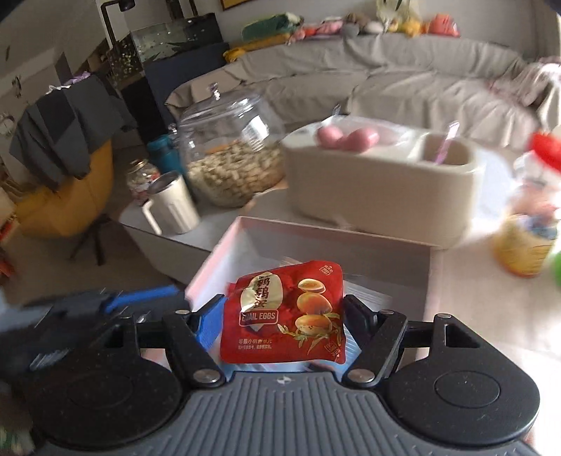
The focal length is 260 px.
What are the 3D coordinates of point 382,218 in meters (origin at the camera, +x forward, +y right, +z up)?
(0.263, 0.104, 0.020)

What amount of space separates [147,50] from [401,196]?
212.0 centimetres

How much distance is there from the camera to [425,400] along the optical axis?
1.74 inches

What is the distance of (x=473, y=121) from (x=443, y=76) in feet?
1.610

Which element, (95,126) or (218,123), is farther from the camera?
(95,126)

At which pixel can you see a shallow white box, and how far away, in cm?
(224, 246), 25.6 cm

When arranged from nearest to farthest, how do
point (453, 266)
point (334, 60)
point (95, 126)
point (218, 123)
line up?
point (453, 266), point (218, 123), point (95, 126), point (334, 60)

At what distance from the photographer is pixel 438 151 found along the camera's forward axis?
252 mm

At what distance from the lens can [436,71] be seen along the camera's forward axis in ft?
3.977

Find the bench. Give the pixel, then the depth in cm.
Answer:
(473, 298), 21.0 cm

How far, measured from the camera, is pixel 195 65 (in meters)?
1.726

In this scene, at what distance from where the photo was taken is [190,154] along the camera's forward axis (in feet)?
1.989

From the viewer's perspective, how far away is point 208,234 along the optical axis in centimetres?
59.3

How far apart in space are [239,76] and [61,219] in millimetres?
1718

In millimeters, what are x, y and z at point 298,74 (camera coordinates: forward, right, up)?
(1696, 108, 1223)

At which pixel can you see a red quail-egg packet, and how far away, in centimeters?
[284, 314], 12.2 centimeters

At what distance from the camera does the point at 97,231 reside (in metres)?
1.444

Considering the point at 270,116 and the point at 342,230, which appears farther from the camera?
the point at 270,116

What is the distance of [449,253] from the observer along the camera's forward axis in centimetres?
25.5

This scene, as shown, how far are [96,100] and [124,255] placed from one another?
0.879 metres
